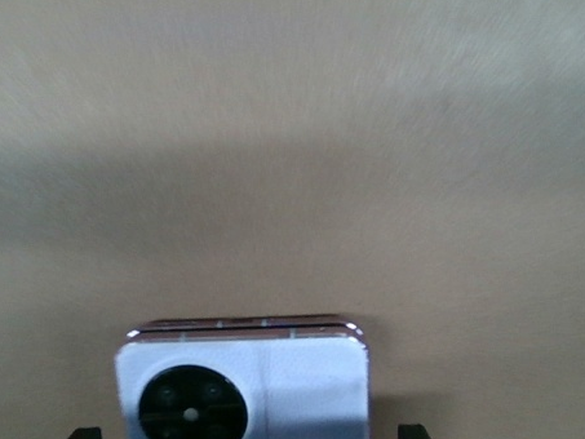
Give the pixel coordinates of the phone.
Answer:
[244, 438]

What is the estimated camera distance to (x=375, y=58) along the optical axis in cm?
13.7

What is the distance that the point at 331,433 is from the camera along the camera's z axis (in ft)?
0.457

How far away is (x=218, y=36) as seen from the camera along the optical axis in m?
0.136

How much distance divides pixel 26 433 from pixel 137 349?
0.200 ft

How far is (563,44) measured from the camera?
5.33 inches

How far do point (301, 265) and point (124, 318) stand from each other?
5.7 cm

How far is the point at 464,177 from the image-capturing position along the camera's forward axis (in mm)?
142

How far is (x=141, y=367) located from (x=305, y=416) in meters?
0.048

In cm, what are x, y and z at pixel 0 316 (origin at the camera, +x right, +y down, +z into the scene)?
(-9.0, 3.0, 15.0)

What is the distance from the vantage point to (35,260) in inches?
5.80

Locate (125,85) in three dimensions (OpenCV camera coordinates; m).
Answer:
(-0.046, -0.036, 0.138)

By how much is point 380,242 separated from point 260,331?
43mm

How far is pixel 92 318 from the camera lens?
151 millimetres

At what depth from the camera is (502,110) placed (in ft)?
0.455
